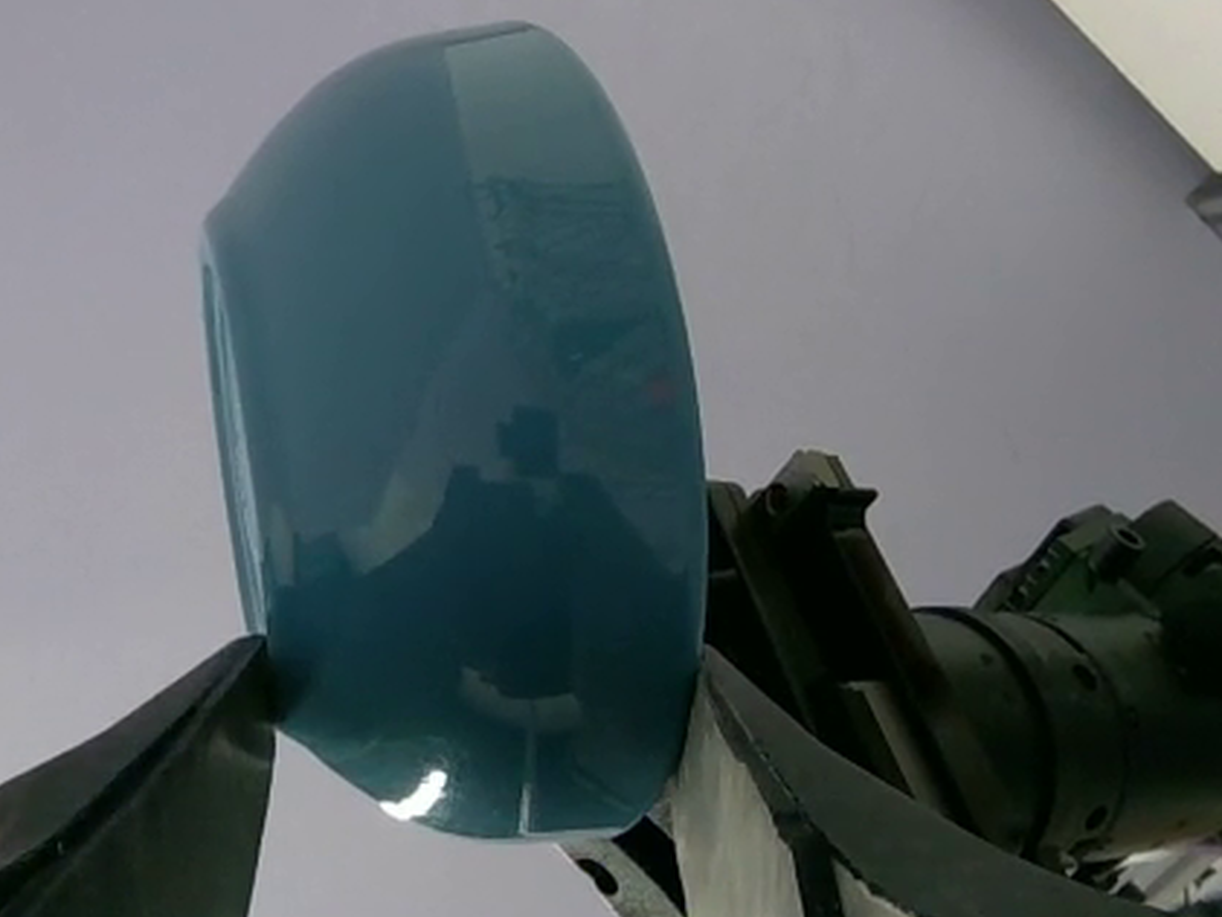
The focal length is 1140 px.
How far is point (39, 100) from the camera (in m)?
0.71
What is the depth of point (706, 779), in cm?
11.5
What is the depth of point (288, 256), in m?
0.12
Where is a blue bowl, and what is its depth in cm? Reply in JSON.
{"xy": [448, 349], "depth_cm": 11.6}
